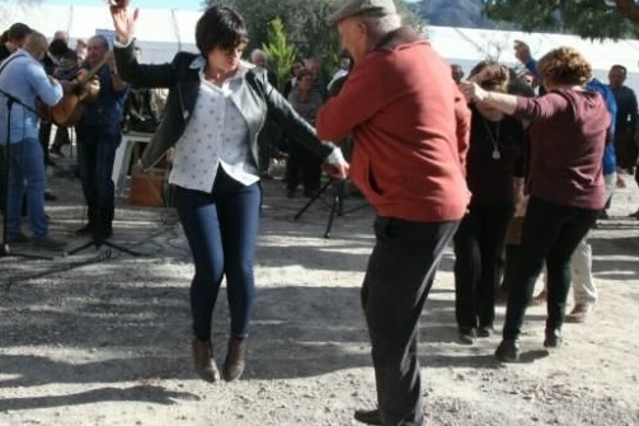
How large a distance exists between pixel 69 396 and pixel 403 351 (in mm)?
1749

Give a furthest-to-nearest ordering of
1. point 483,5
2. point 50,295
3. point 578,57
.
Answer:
point 483,5, point 50,295, point 578,57

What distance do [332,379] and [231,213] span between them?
1.15 metres

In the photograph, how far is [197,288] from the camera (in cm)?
461

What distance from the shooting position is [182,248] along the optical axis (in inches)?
334

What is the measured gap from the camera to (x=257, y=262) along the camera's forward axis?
318 inches

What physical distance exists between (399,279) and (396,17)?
107 cm

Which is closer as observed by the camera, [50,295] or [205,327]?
[205,327]

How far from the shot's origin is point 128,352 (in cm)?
534

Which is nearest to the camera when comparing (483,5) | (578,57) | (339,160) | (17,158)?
(339,160)

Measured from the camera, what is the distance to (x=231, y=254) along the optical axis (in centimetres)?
469

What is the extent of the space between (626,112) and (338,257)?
7536mm

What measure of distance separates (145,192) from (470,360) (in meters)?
6.20

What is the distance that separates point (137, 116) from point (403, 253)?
822 cm

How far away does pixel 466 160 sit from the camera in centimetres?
592

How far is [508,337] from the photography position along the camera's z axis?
5.61 metres

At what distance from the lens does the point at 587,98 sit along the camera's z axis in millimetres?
5514

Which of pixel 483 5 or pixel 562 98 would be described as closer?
pixel 562 98

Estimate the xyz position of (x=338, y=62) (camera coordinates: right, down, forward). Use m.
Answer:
(0.35, -2.86, 18.02)

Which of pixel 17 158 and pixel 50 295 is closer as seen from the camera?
pixel 50 295

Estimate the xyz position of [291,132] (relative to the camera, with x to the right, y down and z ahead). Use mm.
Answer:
(-145, -409, 4816)

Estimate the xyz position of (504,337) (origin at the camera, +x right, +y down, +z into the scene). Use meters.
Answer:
(1.07, 0.72, 5.64)

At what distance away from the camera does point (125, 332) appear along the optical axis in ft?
18.8
